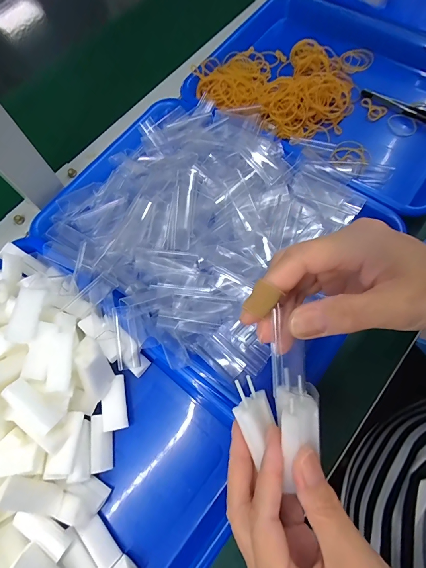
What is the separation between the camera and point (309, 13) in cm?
43.2

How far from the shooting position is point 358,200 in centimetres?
32.6

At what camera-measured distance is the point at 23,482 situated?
23.9 cm

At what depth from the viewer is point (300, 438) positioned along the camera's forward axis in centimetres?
19.3

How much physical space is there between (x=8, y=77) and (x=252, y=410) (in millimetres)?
1432

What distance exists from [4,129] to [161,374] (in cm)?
26.5

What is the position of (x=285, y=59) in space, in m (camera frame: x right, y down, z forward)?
(0.098, -0.303, 0.429)

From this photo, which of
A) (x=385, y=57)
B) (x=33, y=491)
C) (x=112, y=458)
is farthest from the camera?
(x=385, y=57)

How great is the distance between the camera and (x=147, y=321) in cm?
28.4

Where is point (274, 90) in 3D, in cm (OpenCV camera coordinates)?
(7.6, -23.9, 39.2)

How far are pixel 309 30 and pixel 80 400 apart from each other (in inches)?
21.41

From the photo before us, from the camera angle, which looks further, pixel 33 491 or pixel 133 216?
pixel 133 216

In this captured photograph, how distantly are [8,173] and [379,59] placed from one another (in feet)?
1.571

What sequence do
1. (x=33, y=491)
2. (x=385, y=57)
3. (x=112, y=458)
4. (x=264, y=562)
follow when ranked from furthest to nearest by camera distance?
(x=385, y=57) > (x=112, y=458) > (x=33, y=491) > (x=264, y=562)

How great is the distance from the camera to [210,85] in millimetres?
401

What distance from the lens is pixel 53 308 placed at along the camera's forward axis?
0.295 metres

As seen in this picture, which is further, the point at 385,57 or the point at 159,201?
the point at 385,57

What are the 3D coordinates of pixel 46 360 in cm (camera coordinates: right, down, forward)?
(-13.4, 6.2, 25.6)

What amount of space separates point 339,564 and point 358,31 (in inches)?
21.83

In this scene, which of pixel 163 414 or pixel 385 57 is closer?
pixel 163 414

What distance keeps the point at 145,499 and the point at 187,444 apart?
2.10 inches

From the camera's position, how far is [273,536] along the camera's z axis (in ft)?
0.569

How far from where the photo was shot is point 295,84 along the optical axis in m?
0.382
